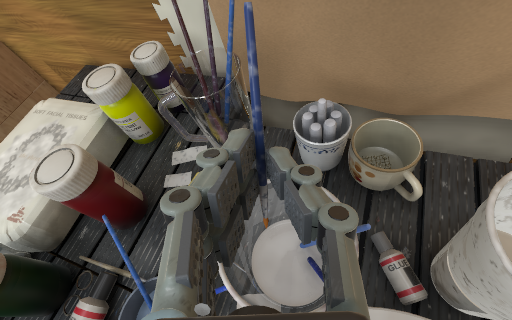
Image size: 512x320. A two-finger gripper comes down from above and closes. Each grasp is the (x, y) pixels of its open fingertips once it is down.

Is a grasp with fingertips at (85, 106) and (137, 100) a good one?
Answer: Yes

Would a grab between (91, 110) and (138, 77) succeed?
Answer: Yes

